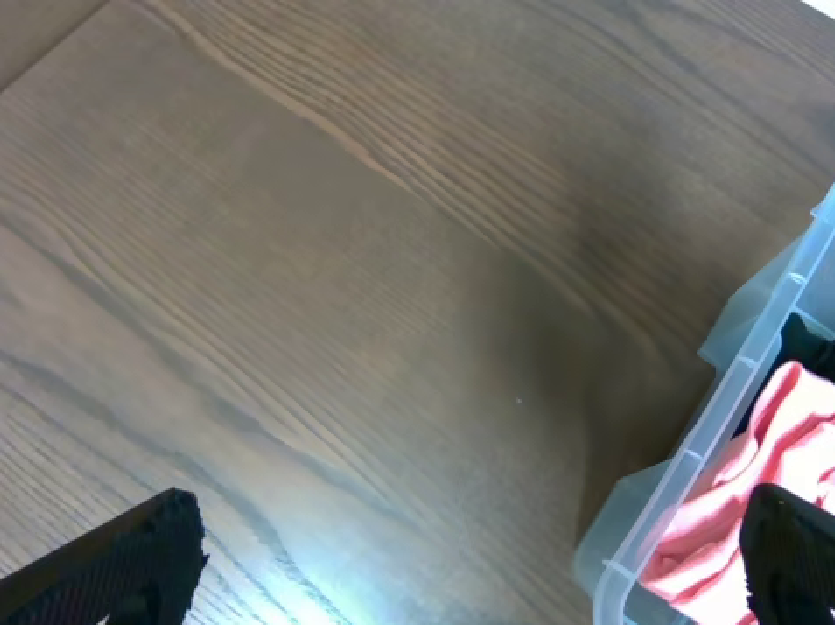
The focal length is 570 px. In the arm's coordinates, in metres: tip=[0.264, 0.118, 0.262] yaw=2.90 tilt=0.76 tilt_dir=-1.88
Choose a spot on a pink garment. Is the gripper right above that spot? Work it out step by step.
Pink garment: at (821, 457)
Going straight down, the gripper lands at: (424, 499)
Gap right in the picture ≈ 0.172 m
Gap up in the picture ≈ 0.020 m
Picture right, in the arm's axes = (cos(yaw), sin(yaw)) = (cos(2.90), sin(2.90)) = (-0.971, 0.239)
Picture up, in the arm's axes = (-sin(yaw), cos(yaw)) = (-0.239, -0.971)
Move = gap right · picture right + gap up · picture up = 0.172 · (-0.971, 0.239) + 0.020 · (-0.239, -0.971) = (-0.172, 0.022) m
New position = tip + move = (0.264, 0.118) + (-0.172, 0.022) = (0.092, 0.140) m
Distance to move = √((-0.172)² + 0.022²) = 0.173 m
Lined up (within 0.02 m)? 0.173 ≥ 0.02, so no
